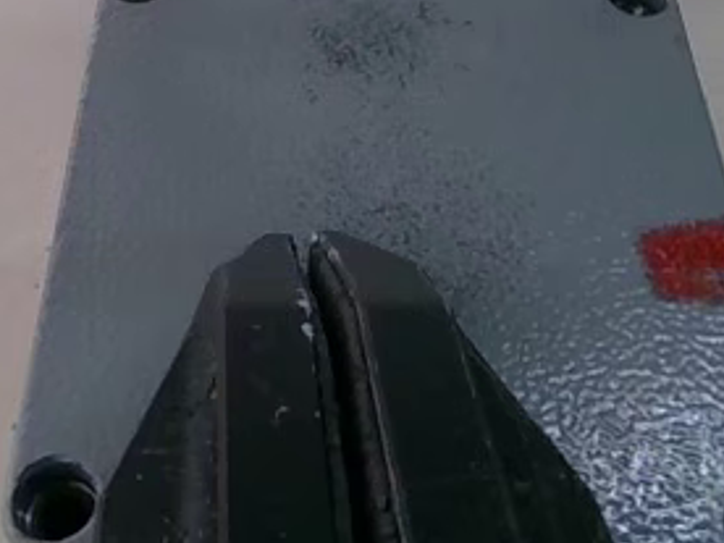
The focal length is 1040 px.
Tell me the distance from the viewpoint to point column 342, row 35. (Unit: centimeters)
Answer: Its depth is about 13.3 cm.
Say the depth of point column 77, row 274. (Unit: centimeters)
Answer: About 10.9 cm from the camera.
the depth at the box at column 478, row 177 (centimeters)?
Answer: It's 12.2 cm away.
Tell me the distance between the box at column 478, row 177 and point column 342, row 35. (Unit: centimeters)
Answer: ~2.7 cm
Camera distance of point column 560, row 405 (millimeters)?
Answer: 106 mm or so.
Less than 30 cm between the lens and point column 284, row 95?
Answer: Yes.
